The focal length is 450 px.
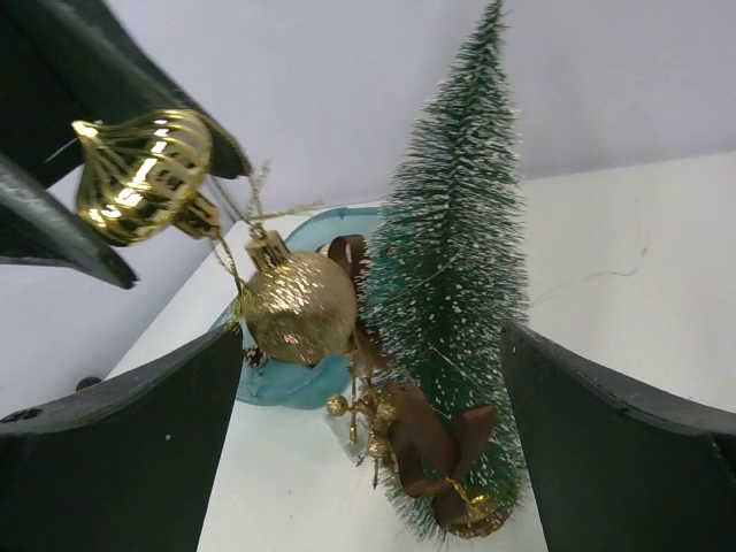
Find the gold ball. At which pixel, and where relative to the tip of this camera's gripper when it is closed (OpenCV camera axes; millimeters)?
(299, 305), offset (-25, -7, 12)

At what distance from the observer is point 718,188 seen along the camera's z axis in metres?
0.59

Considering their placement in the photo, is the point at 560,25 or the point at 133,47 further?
the point at 560,25

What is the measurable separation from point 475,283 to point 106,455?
184mm

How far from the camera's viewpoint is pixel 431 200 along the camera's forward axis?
22.9cm

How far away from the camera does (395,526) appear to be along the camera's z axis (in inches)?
17.42

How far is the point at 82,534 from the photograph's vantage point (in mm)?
72

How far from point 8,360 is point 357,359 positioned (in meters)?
0.80

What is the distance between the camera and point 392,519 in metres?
0.45

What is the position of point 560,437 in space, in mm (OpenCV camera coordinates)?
(42, 36, 101)

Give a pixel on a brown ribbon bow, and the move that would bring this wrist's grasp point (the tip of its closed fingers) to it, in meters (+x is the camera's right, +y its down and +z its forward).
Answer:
(428,443), offset (0.031, 0.071, 0.091)

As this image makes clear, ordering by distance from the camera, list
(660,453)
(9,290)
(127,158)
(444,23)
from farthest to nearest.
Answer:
1. (9,290)
2. (444,23)
3. (127,158)
4. (660,453)

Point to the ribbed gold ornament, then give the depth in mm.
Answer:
(144, 173), 103 mm

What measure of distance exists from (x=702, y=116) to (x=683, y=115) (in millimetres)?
23

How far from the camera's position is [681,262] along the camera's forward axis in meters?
0.53

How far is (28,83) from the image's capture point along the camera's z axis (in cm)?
14.7

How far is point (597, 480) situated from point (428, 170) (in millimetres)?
171

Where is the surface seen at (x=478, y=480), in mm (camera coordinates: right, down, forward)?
(67, 128, 284)

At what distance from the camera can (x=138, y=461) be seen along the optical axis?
0.275 ft

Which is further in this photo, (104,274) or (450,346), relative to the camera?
(450,346)
